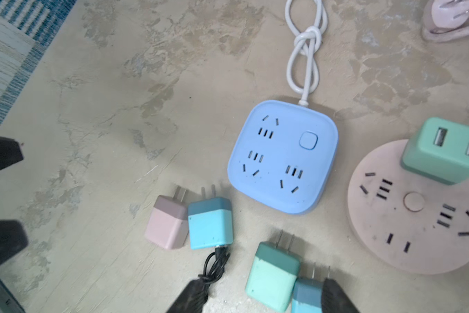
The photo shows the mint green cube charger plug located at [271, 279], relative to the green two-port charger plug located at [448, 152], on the left.
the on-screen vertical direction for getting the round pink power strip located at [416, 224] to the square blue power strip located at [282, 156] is up
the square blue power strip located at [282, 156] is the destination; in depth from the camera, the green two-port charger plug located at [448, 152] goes farther
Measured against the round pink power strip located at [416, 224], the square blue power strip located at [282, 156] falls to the left in the image.
